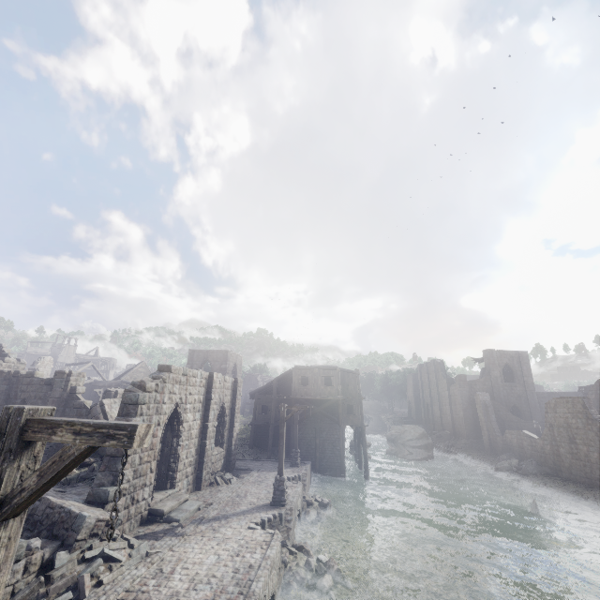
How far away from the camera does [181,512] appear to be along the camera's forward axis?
13.3 metres

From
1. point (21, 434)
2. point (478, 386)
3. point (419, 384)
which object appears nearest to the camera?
point (21, 434)

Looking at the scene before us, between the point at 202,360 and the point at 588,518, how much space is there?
39.9m

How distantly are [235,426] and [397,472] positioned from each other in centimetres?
2015

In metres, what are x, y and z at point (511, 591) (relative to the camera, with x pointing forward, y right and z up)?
(12.16, 8.57, -11.80)

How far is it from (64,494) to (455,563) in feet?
56.1

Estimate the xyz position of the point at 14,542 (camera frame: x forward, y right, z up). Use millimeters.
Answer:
(2652, -2524, -2143)

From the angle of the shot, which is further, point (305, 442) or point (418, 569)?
point (305, 442)

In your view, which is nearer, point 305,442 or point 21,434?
point 21,434

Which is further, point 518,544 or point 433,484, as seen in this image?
point 433,484

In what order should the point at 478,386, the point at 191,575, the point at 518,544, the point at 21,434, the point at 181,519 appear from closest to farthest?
the point at 21,434
the point at 191,575
the point at 181,519
the point at 518,544
the point at 478,386

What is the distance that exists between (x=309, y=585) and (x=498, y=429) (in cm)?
3602

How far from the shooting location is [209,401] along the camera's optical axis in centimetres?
1877

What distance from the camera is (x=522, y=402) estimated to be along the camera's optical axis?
43875 millimetres

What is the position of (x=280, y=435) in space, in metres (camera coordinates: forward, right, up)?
(16.27, -1.04, -7.34)

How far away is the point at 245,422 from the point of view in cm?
5284

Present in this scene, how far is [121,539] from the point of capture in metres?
10.4

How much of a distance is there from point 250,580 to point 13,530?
869 cm

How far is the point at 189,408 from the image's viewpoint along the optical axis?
55.0 ft

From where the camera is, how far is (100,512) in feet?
32.6

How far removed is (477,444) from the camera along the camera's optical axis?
4122 cm

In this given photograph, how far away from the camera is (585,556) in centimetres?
1543

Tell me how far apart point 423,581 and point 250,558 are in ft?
25.9
